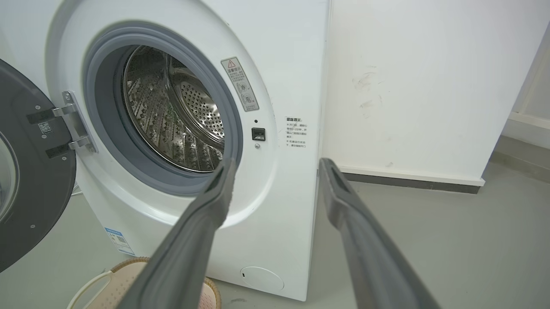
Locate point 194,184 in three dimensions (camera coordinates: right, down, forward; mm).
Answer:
(-171, 71, 461)

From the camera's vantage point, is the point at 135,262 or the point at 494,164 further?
the point at 494,164

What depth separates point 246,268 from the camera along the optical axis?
527 millimetres

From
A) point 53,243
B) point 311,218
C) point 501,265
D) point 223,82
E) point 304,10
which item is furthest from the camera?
point 53,243

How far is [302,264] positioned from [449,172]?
79.7cm

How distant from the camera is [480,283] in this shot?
56.1 cm

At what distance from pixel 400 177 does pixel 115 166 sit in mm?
1033

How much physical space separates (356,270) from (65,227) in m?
1.19

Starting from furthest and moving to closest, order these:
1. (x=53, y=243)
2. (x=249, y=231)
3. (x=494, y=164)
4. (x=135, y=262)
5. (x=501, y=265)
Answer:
(x=494, y=164) → (x=53, y=243) → (x=501, y=265) → (x=135, y=262) → (x=249, y=231)

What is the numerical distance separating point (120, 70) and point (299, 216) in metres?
0.49

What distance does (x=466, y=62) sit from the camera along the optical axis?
68.2 centimetres

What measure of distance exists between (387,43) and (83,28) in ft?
2.75

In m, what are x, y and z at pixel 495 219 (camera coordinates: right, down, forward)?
(0.838, 0.257, 0.750)

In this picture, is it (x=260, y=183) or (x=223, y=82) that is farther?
(x=260, y=183)

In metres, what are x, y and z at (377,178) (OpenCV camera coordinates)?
(0.477, 0.121, 0.965)

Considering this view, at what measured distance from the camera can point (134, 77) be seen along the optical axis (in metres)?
0.54

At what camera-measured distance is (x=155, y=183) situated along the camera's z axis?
489 millimetres

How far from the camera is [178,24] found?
0.30m

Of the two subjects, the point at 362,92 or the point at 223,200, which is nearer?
the point at 223,200

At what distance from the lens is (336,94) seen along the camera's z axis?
2.832 ft

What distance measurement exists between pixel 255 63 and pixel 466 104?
85.4 centimetres

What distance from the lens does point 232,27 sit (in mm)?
269

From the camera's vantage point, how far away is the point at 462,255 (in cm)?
64.2
